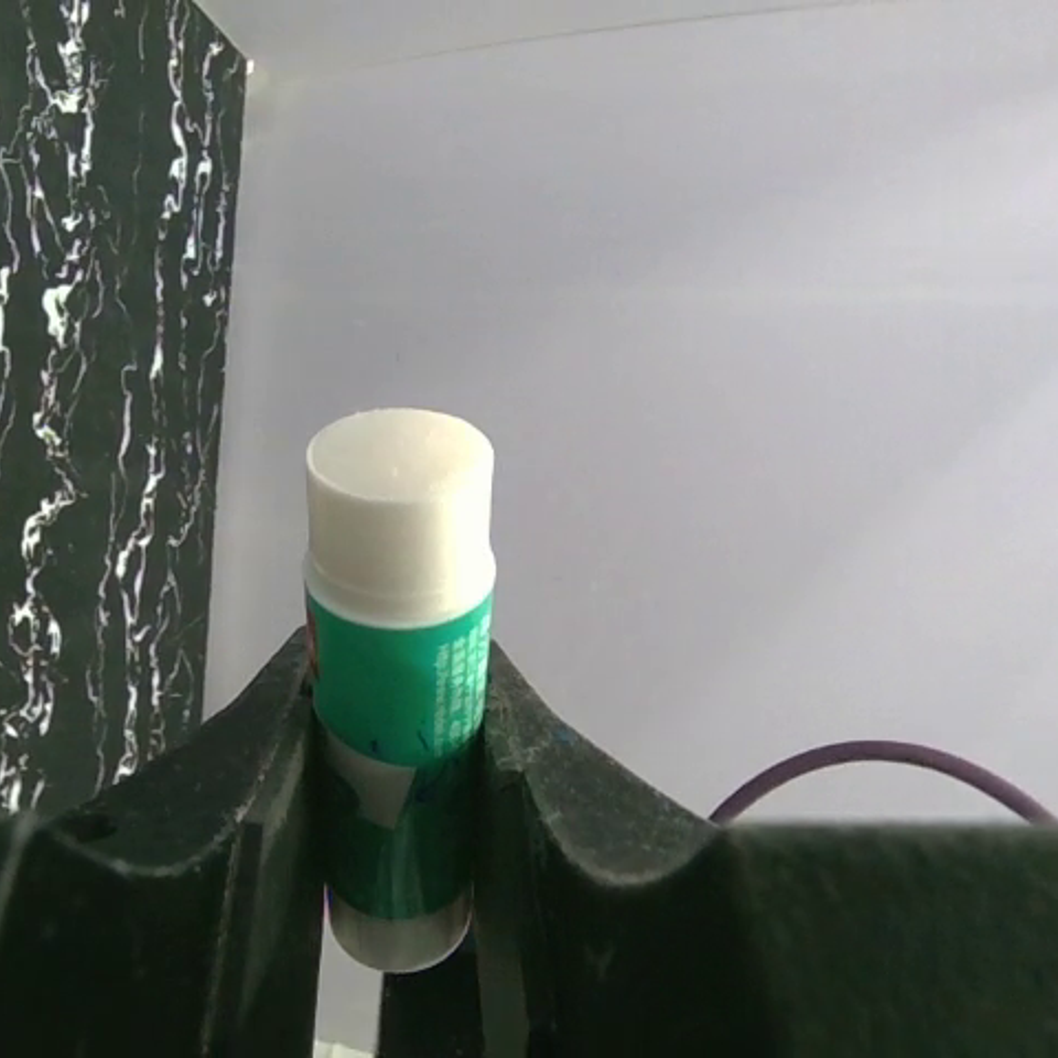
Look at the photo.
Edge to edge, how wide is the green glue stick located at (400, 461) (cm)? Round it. Approximately 2cm
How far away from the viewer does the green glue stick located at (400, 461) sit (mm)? Approximately 87mm
